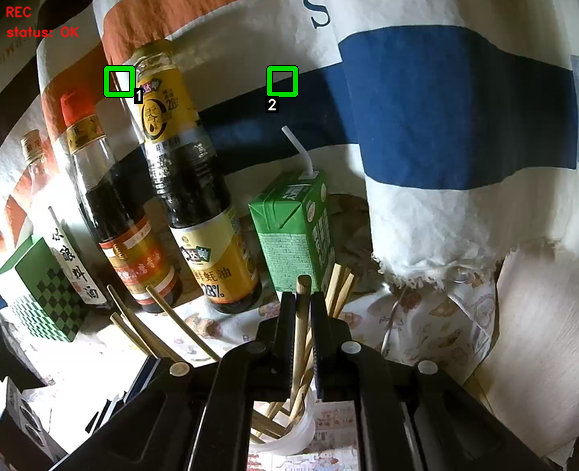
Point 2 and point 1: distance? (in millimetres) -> 149
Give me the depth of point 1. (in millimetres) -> 149
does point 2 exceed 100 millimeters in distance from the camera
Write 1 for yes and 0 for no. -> 1
